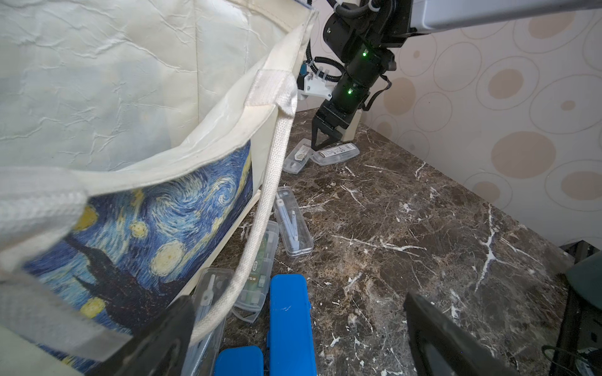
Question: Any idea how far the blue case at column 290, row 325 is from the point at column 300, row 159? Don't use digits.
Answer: three hundred twenty-one millimetres

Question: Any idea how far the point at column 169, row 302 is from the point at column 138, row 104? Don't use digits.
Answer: two hundred eleven millimetres

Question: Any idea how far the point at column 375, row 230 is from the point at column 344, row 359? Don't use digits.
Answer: two hundred five millimetres

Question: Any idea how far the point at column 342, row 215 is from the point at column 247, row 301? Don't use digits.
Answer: two hundred twenty-four millimetres

